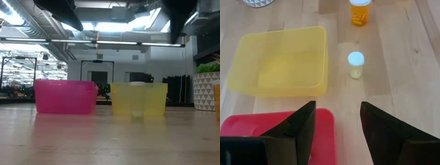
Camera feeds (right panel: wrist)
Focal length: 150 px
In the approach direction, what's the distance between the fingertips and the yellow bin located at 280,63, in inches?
9.7 inches
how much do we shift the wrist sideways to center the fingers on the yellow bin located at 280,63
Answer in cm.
11.6 centimetres left
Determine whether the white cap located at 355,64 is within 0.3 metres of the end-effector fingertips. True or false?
true
